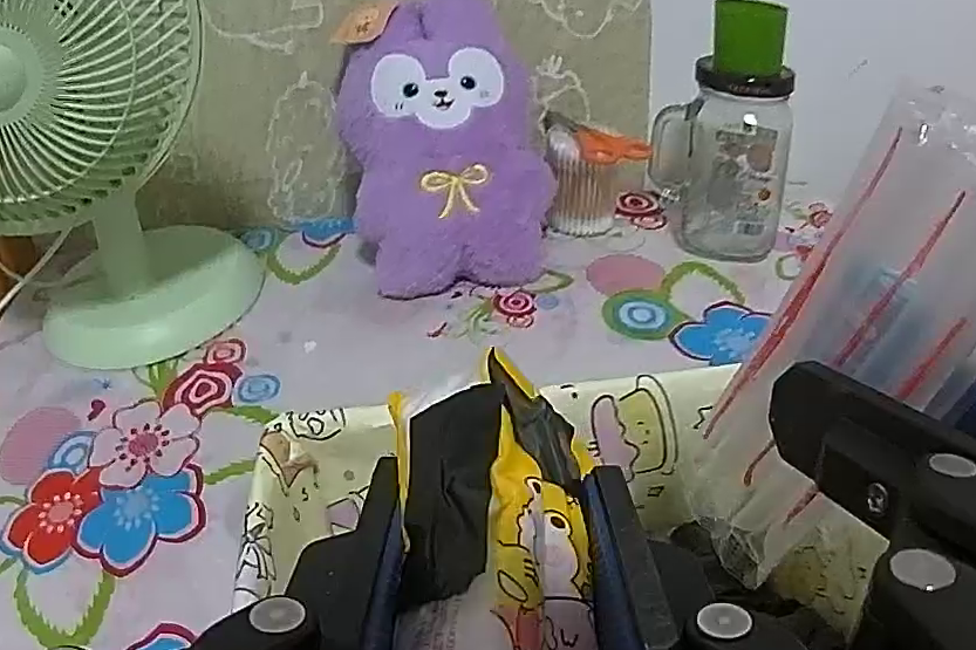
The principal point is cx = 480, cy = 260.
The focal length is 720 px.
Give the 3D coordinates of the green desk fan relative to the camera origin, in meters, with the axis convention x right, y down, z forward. (-0.228, -0.130, 0.275)
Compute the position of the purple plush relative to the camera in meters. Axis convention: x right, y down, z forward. (-0.023, -0.066, 0.464)
